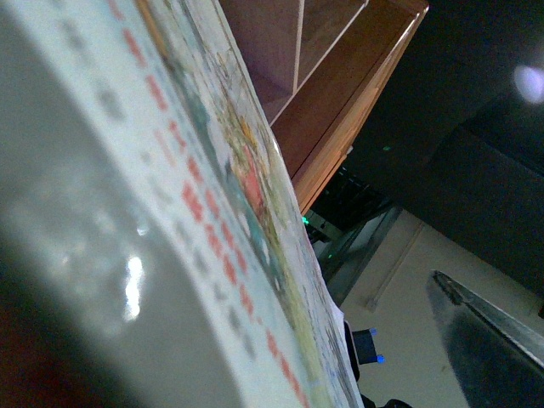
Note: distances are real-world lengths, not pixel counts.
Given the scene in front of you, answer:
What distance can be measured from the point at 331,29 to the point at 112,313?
1.00 metres

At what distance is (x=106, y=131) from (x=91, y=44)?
0.92 inches

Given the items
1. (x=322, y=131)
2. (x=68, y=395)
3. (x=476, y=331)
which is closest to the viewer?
(x=68, y=395)

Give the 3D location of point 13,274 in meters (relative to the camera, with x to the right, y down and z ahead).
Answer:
(-0.042, 0.011, 0.055)

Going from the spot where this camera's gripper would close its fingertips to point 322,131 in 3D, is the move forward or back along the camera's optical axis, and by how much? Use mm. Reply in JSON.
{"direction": "forward", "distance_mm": 882}

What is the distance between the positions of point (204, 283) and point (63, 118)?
0.05m

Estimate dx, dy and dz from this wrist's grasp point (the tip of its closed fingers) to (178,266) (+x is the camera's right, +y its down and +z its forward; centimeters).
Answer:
(-3.0, -0.8, -2.6)

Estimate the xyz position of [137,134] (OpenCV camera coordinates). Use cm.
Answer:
(-3.2, -1.8, 8.1)

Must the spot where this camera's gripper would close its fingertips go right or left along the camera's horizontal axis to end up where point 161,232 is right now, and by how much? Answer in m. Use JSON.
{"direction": "left", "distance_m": 0.033}

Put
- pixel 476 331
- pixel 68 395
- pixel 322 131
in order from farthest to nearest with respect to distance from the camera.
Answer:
1. pixel 322 131
2. pixel 476 331
3. pixel 68 395

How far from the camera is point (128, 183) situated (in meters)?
0.07

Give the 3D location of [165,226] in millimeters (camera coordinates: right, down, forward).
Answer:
(-24, 4, 76)

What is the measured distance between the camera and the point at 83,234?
6.1 cm

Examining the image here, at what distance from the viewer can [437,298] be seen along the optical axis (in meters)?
0.09

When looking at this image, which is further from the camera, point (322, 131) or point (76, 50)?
point (322, 131)

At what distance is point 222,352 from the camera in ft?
0.26

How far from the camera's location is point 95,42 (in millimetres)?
78

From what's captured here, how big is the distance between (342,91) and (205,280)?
1.03m

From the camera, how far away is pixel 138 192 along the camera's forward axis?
0.07 m

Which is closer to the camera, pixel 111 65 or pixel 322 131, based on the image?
pixel 111 65

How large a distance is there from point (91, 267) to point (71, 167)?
19mm

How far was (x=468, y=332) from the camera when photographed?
0.263 ft

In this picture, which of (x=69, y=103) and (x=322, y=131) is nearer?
(x=69, y=103)

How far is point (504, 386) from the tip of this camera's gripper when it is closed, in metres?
0.05

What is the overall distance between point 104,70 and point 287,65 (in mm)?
733

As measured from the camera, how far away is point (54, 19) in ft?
0.23

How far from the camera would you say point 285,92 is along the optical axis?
85.4 centimetres
